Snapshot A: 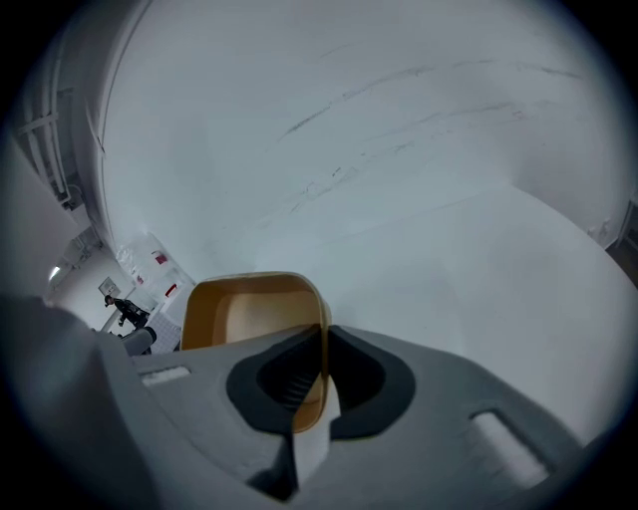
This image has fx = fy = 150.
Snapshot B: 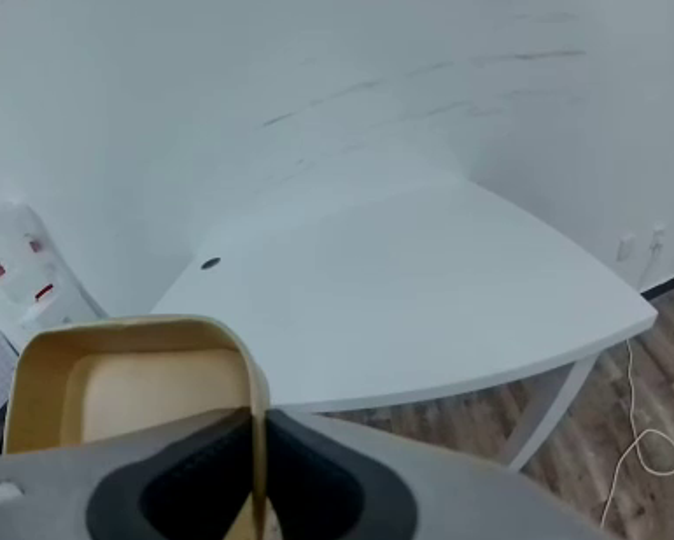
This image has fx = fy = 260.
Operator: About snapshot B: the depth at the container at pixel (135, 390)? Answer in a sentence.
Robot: Along the camera's viewing axis, the container at pixel (135, 390) is 112 millimeters out.
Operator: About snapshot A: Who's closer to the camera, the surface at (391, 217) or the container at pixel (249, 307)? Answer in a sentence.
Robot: The surface at (391, 217) and the container at pixel (249, 307) differ in depth, and the closer of them is the container at pixel (249, 307).
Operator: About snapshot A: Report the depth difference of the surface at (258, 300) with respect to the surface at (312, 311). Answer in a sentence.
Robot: With the surface at (312, 311) set to zero depth, the surface at (258, 300) sits at 21 millimeters.
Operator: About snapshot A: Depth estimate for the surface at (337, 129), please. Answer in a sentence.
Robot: The range from the camera to the surface at (337, 129) is 279 millimeters.
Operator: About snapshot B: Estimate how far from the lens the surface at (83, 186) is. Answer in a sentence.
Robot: The camera is separated from the surface at (83, 186) by 675 millimeters.
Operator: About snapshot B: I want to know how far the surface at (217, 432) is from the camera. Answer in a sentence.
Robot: The picture puts the surface at (217, 432) at a depth of 72 millimeters.
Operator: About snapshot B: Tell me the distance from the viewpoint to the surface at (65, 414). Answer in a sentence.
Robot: The distance from the camera to the surface at (65, 414) is 94 millimeters.
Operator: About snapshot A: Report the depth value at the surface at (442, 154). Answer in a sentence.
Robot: The z-distance from the camera to the surface at (442, 154) is 251 millimeters.
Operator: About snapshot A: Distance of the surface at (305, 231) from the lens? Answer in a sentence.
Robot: The estimated depth of the surface at (305, 231) from the camera is 455 millimeters.
